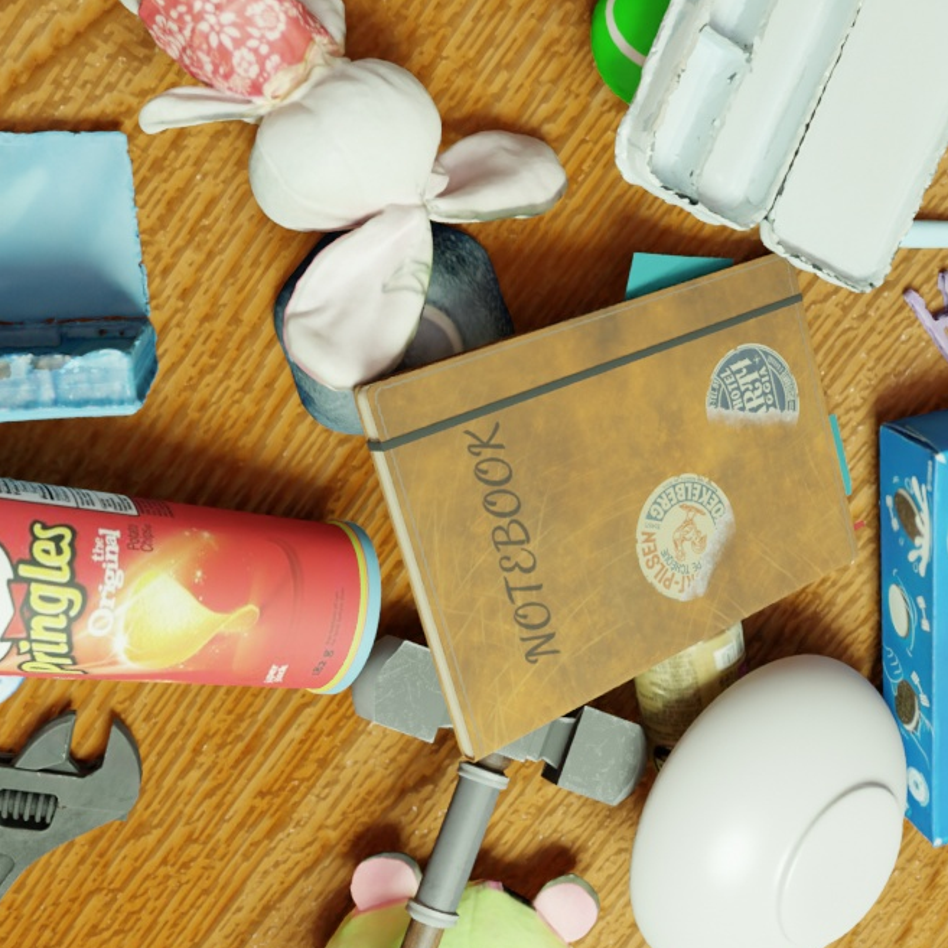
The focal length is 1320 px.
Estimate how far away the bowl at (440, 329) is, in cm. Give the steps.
Edges: (293, 381), (487, 252)
Real size: about 10.4 cm
Size in pixels = sqrt((487 - 293)^2 + (381 - 252)^2) = 233 px
Depth = focal length * real size / size in pixels = 1320 * 10.4 / 233 = 58.9 cm
